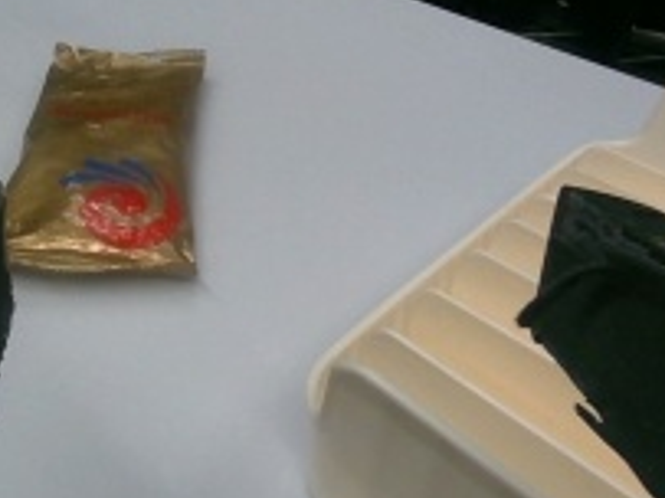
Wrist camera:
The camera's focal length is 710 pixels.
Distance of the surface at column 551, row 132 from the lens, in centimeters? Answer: 44.9cm.
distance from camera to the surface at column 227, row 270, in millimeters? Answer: The camera is 319mm from the surface at column 227, row 270.
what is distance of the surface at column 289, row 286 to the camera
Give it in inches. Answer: Depth: 12.5in.
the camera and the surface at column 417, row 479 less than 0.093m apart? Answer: Nope.
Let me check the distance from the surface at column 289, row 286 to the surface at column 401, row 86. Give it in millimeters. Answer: 206mm or so.
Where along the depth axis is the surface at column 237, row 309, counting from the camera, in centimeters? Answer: Its depth is about 30.2cm.
